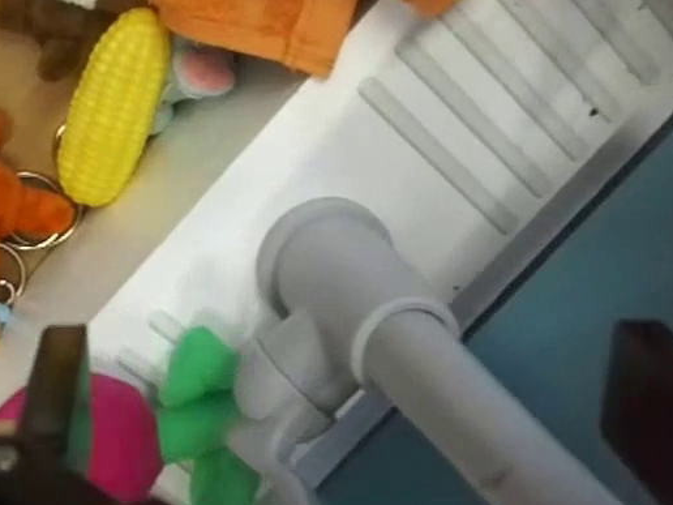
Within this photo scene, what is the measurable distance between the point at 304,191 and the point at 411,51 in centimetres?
6.0

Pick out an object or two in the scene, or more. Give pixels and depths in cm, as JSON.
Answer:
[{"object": "pink plush", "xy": [127, 439], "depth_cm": 31.4}, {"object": "corn toy", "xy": [115, 110], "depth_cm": 36.1}]

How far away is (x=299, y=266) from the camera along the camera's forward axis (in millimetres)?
321

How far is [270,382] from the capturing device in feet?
0.973

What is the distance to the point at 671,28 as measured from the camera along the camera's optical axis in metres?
0.358

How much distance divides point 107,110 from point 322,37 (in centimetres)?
9.7

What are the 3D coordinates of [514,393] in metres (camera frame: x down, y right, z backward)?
(0.042, 0.052, -0.293)

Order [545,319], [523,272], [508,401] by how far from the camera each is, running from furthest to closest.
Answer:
[523,272] > [545,319] > [508,401]

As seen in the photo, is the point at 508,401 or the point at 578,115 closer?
the point at 508,401

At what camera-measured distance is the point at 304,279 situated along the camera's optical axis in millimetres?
316

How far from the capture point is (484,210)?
36.3 cm

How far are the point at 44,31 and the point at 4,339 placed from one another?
13.0 centimetres

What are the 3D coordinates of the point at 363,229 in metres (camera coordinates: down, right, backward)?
(-0.008, 0.008, -0.327)

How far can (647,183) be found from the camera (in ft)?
1.024

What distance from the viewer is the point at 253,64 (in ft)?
1.215

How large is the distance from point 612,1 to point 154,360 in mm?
204

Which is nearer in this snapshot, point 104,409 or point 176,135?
point 104,409

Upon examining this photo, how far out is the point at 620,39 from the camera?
35.5cm
